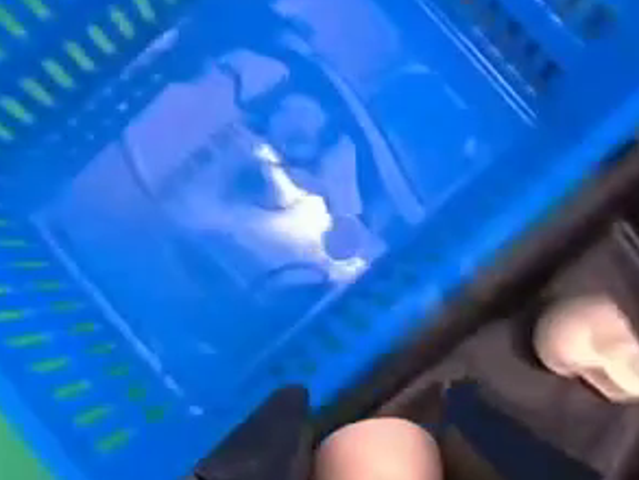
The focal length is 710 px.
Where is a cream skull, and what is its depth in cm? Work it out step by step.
Pixel: (587, 339)
Endpoints: (561, 304), (621, 400)
Apparent size = sqrt((621 - 561)**2 + (400 - 304)**2) = 113 px
True size ~ 3.0 cm
Distance from the camera = focal length * true size / apparent size = 710 * 3.0 / 113 = 18.8 cm
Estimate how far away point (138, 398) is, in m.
0.17
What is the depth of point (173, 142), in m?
0.19
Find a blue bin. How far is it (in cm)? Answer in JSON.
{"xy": [208, 118], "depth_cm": 19.0}
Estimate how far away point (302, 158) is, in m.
0.19
